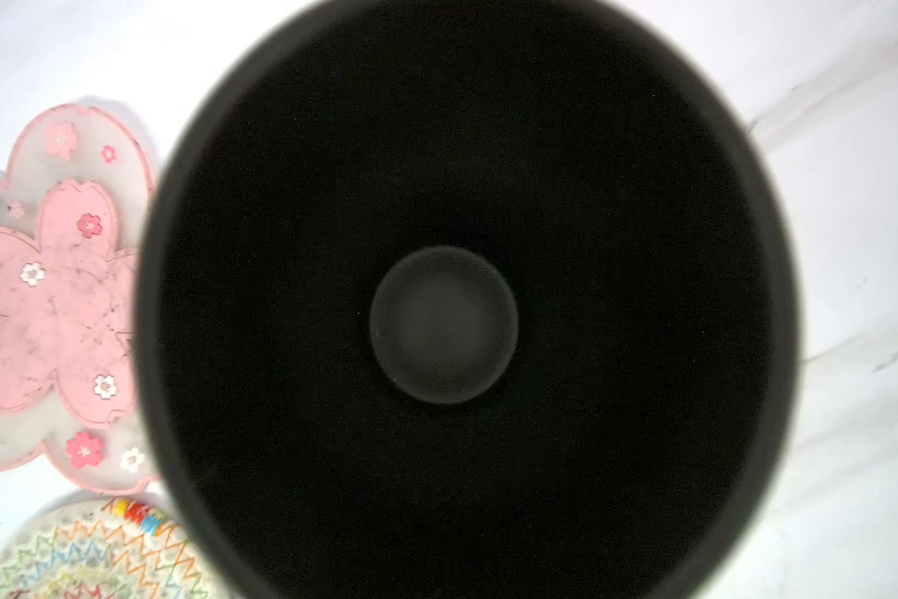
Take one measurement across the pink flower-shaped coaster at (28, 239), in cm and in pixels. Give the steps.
True span ≈ 13.8 cm
Opposite edges: (36, 118), (36, 455)
Span in pixels = 455 - 118 = 337 px
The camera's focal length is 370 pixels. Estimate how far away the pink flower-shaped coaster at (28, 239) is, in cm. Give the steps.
Distance = focal length * true span / span in pixels = 370 * 13.8 / 337 = 15.2 cm
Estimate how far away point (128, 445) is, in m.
0.16
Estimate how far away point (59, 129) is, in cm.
16.0
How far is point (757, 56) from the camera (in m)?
0.16
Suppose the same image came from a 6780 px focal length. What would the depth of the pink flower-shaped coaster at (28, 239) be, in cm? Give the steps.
Distance = focal length * true span / span in pixels = 6780 * 13.8 / 337 = 277.6 cm
